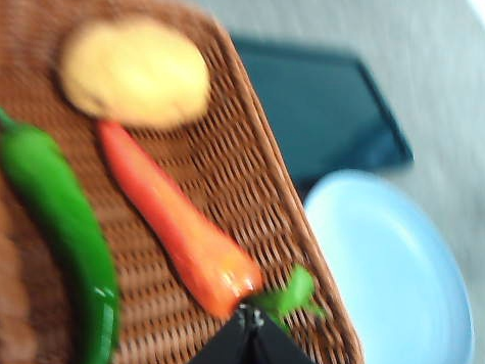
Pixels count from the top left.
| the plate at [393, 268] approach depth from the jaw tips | 11.5 inches. |
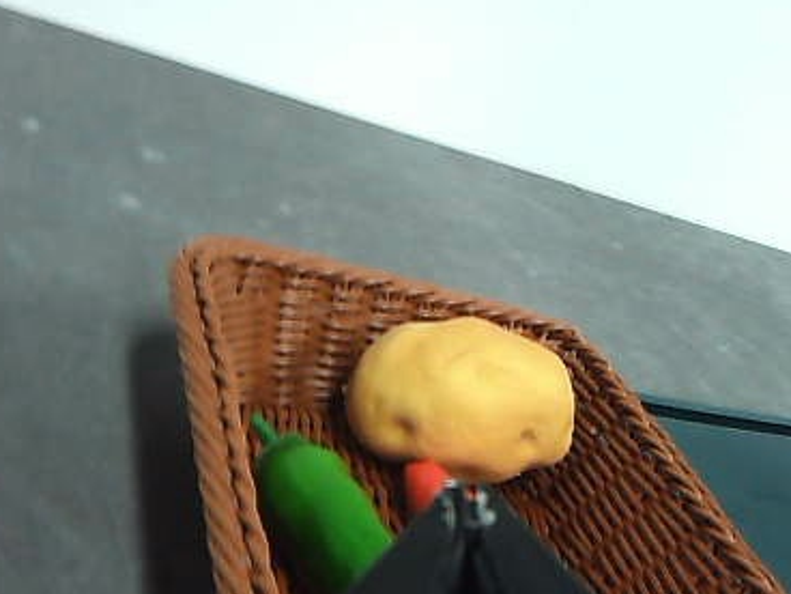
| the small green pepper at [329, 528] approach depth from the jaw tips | 5.9 inches. |
